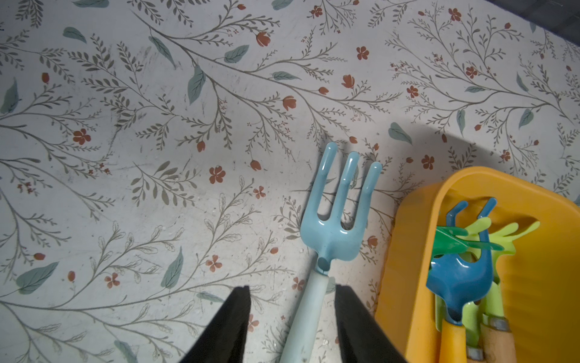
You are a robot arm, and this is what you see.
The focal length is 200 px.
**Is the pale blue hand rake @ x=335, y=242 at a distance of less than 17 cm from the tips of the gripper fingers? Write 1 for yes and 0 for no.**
1

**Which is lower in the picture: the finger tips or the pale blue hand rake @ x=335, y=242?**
the finger tips

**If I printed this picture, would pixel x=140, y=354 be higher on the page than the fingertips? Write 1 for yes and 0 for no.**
0

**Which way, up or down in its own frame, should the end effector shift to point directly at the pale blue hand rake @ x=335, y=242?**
down

